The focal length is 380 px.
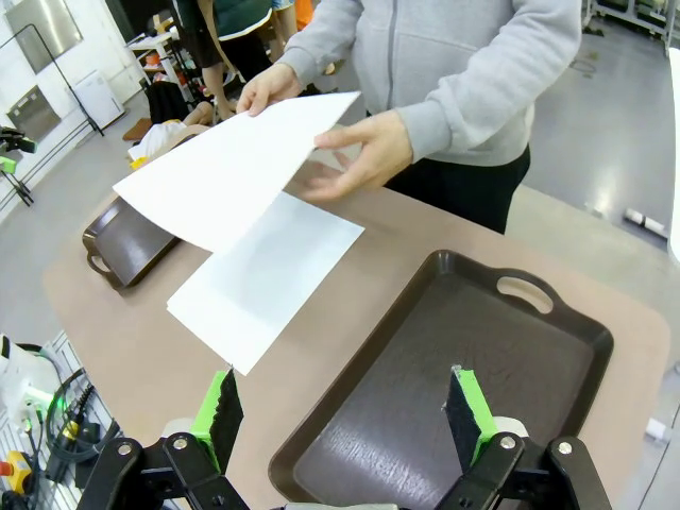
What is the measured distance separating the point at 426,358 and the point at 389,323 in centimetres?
6.7

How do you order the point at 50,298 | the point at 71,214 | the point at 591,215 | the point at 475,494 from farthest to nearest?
the point at 71,214 > the point at 591,215 > the point at 50,298 > the point at 475,494

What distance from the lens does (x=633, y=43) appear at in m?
2.578

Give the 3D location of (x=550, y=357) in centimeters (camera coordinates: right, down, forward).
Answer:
(26.5, 11.7, 43.2)

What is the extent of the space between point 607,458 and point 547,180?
173.4cm

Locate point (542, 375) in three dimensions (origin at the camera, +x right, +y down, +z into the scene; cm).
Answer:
(24.8, 13.7, 42.1)

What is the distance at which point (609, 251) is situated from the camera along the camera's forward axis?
144.9 cm

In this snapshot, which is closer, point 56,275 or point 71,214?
point 56,275

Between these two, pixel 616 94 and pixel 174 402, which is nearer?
pixel 174 402

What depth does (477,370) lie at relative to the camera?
1.465 feet

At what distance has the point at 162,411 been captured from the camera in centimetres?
50.1

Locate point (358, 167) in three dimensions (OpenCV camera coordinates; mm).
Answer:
(18, -115, 438)

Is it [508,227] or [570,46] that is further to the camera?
[508,227]

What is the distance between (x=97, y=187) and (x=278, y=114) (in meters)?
2.861

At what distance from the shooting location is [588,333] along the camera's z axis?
42.7 centimetres

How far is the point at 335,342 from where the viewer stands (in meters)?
0.516

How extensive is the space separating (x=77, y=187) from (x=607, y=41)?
513.4 cm

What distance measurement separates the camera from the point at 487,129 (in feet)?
1.437

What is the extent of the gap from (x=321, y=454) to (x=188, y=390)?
0.226 metres

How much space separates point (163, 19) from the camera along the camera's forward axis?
7.831ft

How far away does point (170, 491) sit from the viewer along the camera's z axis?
86 millimetres

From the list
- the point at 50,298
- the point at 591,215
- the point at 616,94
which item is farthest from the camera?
the point at 616,94

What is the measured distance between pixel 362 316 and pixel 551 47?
17.73 inches
